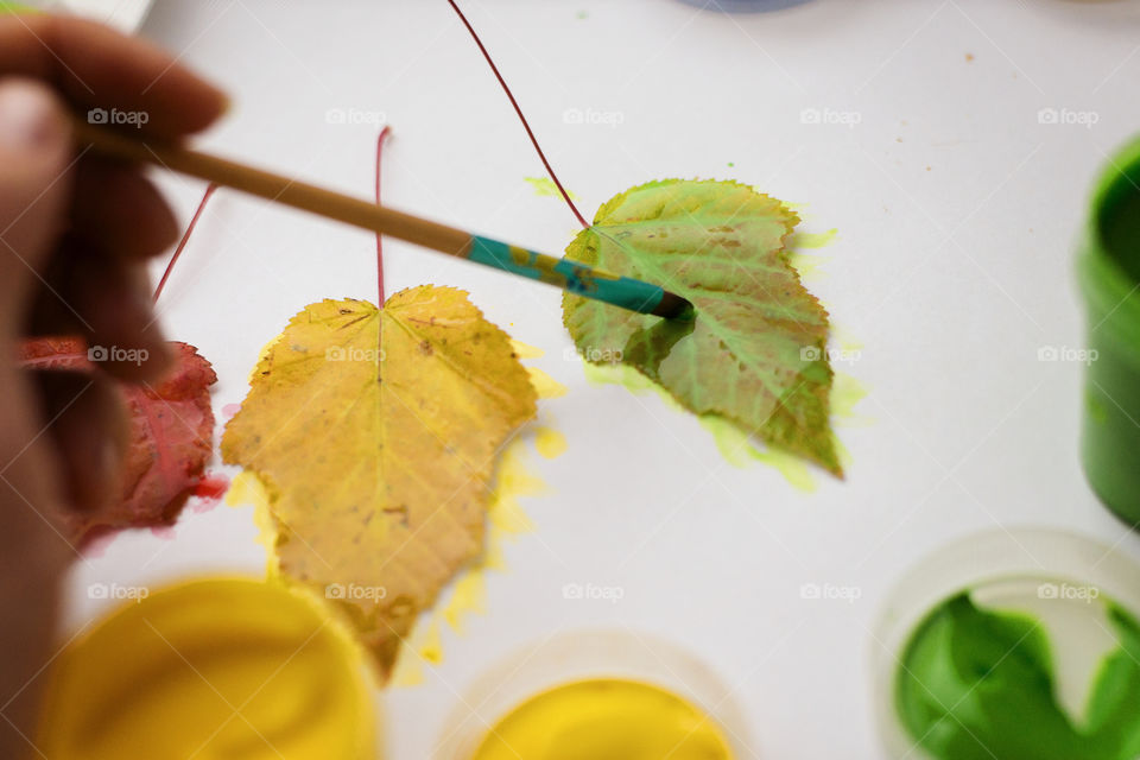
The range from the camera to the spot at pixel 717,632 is 0.230 metres.
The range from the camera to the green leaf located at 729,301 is 0.247 metres.
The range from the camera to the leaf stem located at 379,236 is 0.268 metres.
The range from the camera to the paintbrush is 0.220 metres.
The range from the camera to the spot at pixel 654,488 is 0.242 metres.
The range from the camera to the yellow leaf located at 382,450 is 0.240 metres.
